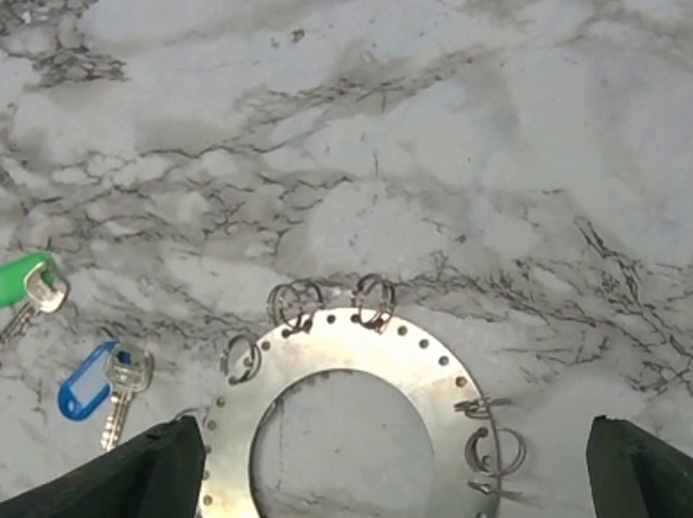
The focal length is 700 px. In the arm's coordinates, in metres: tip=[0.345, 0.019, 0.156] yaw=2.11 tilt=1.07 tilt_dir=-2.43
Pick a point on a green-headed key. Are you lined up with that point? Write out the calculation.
Green-headed key: at (18, 287)
Where the gripper would land if lowered straight down: (516, 452)
Offset right in the image ≈ -0.267 m
Offset up in the image ≈ 0.093 m
Image right, in the arm's axes = (cos(yaw), sin(yaw)) = (cos(2.11), sin(2.11)) = (-0.513, 0.858)
Image up, in the arm's axes = (-sin(yaw), cos(yaw)) = (-0.858, -0.513)
Move = offset right × image right + offset up × image up = -0.267 × (-0.513, 0.858) + 0.093 × (-0.858, -0.513) = (0.057, -0.277) m
Goal = tip + move = (0.345, 0.019) + (0.057, -0.277) = (0.402, -0.258) m
Distance to move = √(0.057² + (-0.277)²) = 0.283 m
Lined up (within 0.02 m)? 0.283 ≥ 0.02, so no
